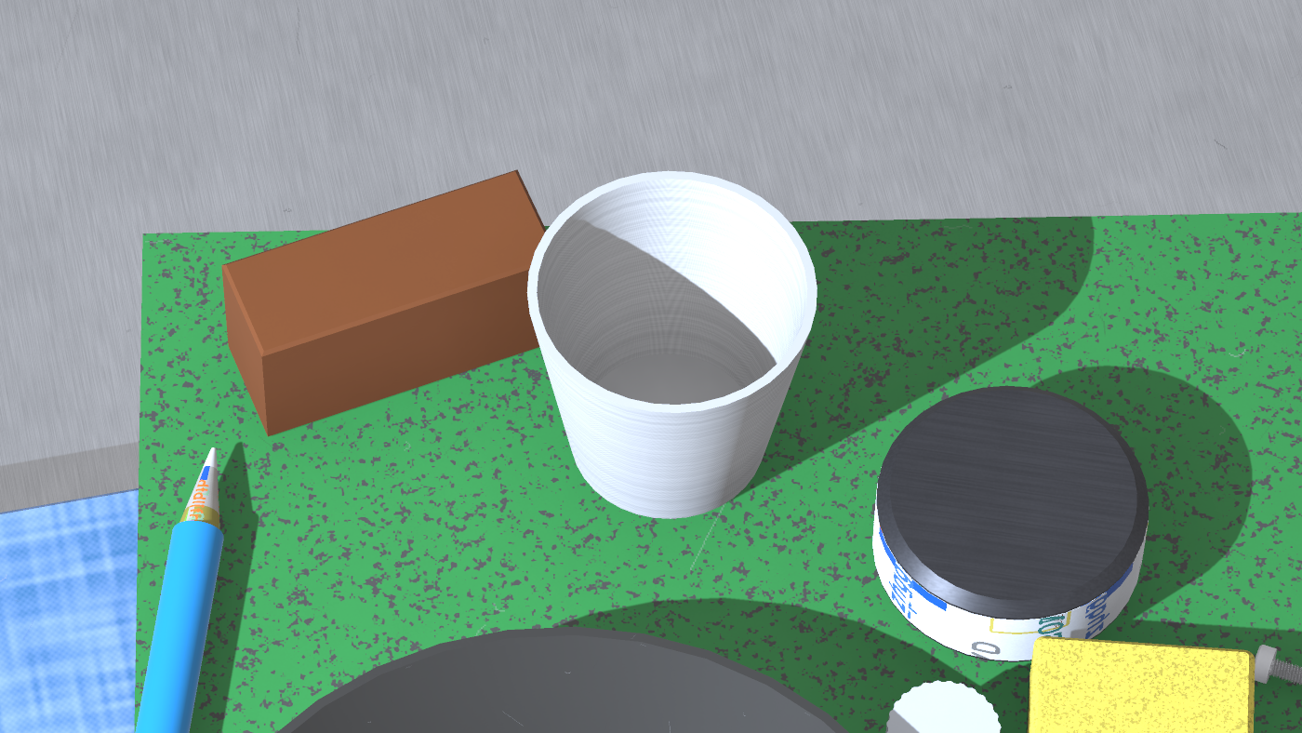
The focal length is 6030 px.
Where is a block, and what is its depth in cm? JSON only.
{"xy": [384, 302], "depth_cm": 189.4}
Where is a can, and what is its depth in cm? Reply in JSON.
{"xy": [1009, 522], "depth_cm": 187.0}
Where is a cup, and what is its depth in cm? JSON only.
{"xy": [670, 334], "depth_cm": 193.2}
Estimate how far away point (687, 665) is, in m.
1.833
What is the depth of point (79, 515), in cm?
190.8
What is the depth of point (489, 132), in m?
2.986
